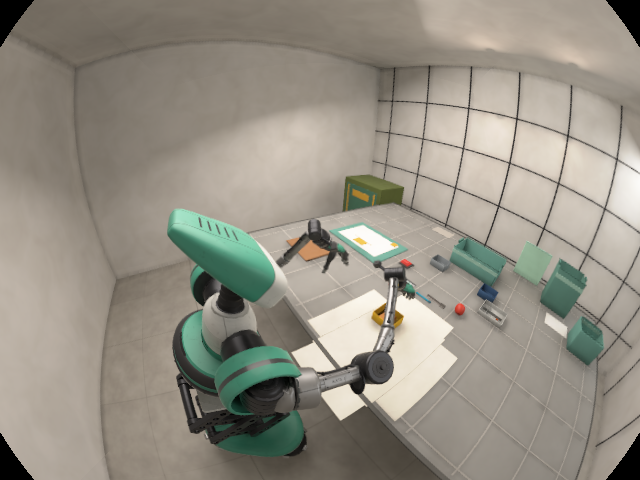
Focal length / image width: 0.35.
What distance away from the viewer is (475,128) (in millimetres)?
1904

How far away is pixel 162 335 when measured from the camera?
4.929ft

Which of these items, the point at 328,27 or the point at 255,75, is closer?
the point at 328,27

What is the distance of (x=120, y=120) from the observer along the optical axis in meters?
1.383

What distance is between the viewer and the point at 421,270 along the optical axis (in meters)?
1.353

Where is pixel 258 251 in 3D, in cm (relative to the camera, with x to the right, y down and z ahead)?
(-13.4, 2.5, 47.7)

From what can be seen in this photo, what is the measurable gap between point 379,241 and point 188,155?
82.23 inches

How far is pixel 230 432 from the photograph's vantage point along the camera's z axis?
24.81 inches

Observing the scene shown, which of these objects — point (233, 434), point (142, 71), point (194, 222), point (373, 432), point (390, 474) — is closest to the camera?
point (194, 222)

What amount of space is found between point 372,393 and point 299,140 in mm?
2712

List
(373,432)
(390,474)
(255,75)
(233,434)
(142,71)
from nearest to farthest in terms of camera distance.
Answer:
(233,434) < (390,474) < (373,432) < (142,71) < (255,75)

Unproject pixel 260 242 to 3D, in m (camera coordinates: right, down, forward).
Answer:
(-0.425, 0.018, 1.571)

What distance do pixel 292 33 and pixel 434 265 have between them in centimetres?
249.3

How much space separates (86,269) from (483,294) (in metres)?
3.225

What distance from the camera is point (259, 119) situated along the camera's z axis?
2246 millimetres

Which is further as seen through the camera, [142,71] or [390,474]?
[142,71]

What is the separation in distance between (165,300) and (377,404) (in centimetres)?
216.8

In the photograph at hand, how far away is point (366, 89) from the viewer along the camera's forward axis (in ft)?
9.053

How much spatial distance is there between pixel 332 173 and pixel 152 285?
9.124 feet

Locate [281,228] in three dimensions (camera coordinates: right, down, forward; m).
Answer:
(-0.306, -0.091, 1.769)

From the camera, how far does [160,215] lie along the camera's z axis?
2.081 metres

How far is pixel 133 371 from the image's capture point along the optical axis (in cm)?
112.3

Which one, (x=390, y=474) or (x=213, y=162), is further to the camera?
(x=213, y=162)
